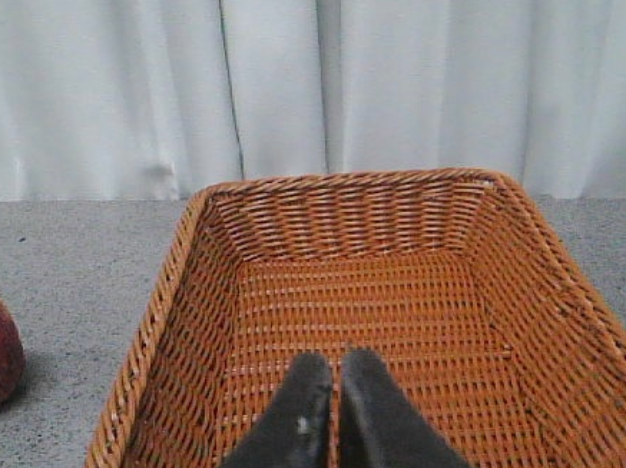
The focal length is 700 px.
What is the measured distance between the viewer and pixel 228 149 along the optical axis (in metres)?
0.64

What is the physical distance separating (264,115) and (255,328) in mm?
238

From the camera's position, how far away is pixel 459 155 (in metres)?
0.65

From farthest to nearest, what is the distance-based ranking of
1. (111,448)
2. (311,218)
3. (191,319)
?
(311,218) → (191,319) → (111,448)

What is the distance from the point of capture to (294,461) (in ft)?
0.25

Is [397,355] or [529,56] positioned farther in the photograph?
[529,56]

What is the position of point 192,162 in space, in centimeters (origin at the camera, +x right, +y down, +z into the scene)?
(-11.0, -6.6, 65.2)

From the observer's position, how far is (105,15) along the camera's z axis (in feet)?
1.99

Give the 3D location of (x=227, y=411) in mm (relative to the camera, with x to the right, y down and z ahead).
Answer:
(-46, 96, 382)

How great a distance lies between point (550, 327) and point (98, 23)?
0.45 meters

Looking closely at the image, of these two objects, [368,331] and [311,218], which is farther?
[311,218]

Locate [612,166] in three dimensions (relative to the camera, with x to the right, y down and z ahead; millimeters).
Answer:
(269, -61, 633)

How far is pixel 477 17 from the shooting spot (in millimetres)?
587

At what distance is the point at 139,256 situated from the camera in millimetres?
580

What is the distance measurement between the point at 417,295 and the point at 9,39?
16.47 inches

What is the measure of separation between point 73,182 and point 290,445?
65.1 centimetres

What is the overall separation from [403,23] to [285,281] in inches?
9.60

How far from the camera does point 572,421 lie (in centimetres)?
34.0

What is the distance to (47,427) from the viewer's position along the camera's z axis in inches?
15.64

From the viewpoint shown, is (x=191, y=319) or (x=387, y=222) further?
(x=387, y=222)

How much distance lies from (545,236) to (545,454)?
0.14 m

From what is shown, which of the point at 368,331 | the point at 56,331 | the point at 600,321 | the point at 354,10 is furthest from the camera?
the point at 354,10

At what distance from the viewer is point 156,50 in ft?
2.00
